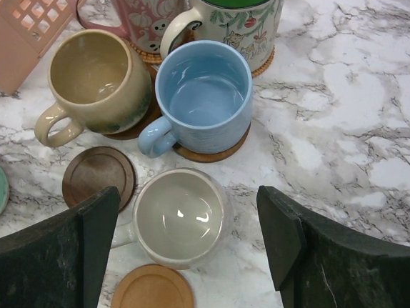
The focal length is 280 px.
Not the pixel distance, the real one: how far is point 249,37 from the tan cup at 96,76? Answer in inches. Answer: 7.1 inches.
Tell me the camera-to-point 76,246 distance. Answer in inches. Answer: 3.7 inches.
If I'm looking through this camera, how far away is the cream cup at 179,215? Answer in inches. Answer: 12.2 inches.
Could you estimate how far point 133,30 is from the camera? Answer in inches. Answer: 12.9 inches.
